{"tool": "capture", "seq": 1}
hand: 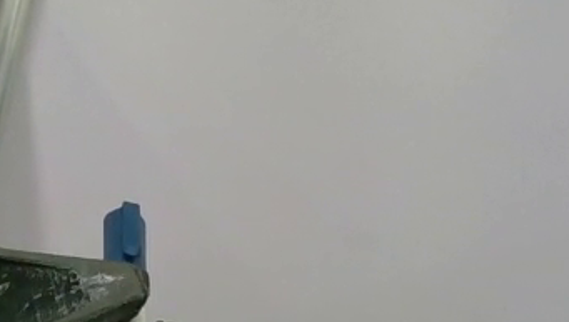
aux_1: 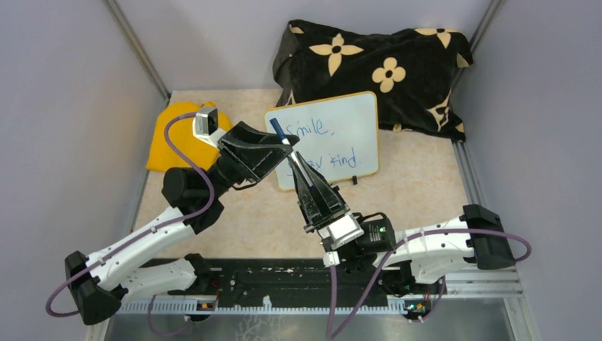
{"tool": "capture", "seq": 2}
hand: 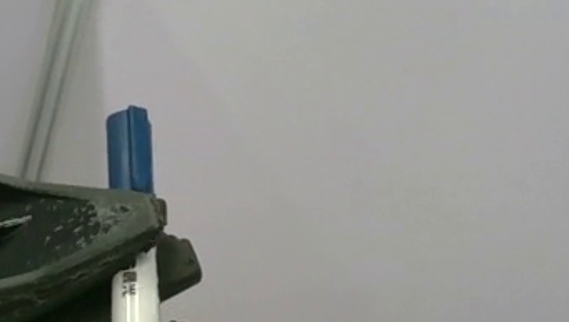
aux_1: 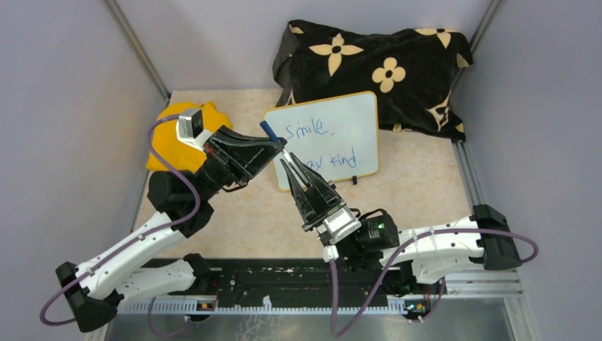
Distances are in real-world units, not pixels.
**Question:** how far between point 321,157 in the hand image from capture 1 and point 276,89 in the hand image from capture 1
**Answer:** Roughly 4.0 inches.

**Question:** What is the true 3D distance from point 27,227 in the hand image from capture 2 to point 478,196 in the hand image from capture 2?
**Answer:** Roughly 26.7 inches.

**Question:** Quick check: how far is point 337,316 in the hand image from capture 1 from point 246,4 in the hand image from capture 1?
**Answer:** Roughly 15.6 inches.

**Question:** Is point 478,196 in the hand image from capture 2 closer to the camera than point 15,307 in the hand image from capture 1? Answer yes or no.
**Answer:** No.

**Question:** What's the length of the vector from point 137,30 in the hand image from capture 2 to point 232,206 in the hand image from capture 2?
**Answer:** Roughly 10.9 inches.

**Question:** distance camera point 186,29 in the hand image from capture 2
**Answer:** Roughly 36.9 inches.

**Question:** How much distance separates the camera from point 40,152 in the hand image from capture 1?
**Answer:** Roughly 37.0 inches.

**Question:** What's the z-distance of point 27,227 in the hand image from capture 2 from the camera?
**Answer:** Roughly 6.3 inches.

